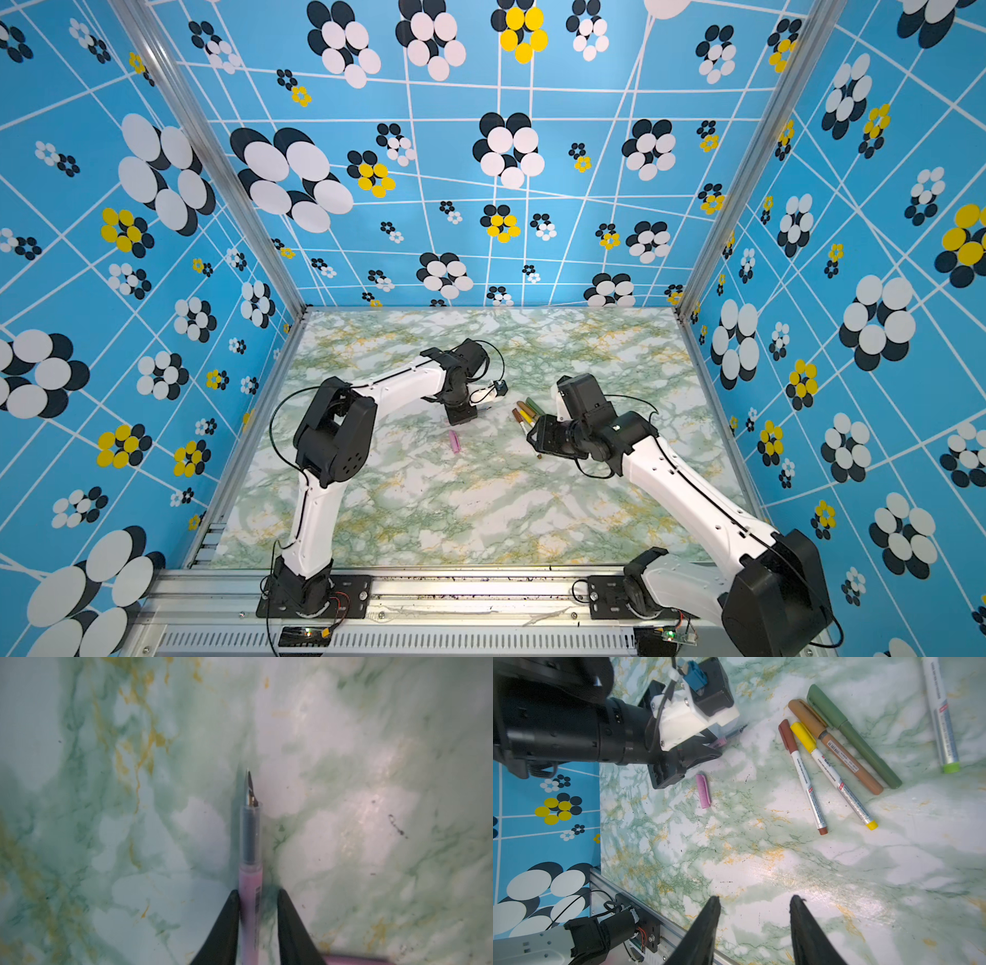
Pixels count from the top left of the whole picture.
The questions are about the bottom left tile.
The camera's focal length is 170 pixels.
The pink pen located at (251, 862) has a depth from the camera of 8.1 cm.
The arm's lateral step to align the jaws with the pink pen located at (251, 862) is 0.2 cm left.
